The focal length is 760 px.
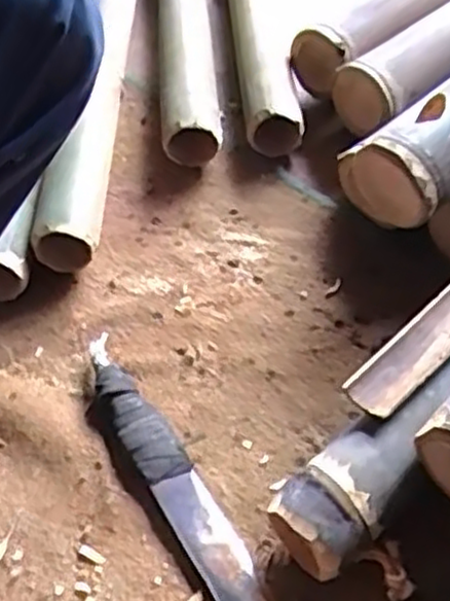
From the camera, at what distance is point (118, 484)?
0.546 m

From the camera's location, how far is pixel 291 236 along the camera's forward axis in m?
0.677

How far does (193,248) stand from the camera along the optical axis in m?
0.679

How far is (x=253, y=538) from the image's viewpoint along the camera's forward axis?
0.523 m

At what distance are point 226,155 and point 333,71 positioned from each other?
0.130 metres

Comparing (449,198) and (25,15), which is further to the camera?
(449,198)

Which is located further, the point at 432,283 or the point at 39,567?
the point at 432,283

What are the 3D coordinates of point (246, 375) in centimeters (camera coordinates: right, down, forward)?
(1.6, 5.8, 60.2)

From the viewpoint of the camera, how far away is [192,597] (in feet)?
1.646

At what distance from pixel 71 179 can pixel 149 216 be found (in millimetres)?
84

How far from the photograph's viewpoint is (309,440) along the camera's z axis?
22.14 inches

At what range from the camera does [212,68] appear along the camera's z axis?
792 millimetres

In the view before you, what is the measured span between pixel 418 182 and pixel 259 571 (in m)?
0.286

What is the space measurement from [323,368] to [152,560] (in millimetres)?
189

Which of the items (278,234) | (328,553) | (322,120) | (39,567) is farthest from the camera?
(322,120)

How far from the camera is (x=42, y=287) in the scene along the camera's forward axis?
0.643 m

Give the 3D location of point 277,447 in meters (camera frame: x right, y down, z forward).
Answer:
(0.038, 0.106, 0.562)

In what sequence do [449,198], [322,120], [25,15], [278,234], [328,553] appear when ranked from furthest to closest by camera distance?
[322,120] → [278,234] → [449,198] → [328,553] → [25,15]

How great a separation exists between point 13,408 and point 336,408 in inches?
9.60

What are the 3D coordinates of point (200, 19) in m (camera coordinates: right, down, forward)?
(-0.028, -0.321, 0.847)

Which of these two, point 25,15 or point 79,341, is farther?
point 79,341

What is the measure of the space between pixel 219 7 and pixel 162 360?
1.535ft

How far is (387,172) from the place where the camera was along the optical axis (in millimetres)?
564
